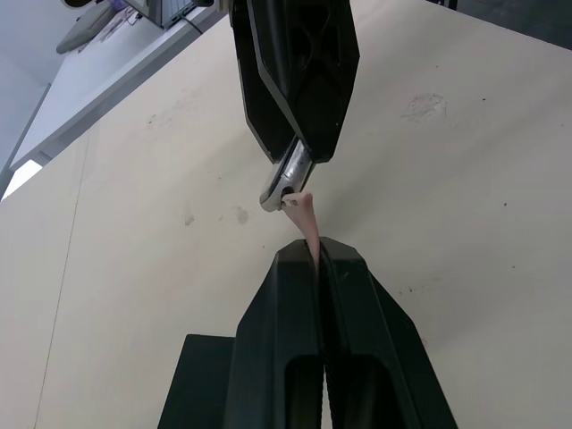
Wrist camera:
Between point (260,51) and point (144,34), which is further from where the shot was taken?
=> point (144,34)
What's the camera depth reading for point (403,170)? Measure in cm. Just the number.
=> 19.6
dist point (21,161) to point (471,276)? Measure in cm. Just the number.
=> 100.1
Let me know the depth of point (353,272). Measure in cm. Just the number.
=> 7.4
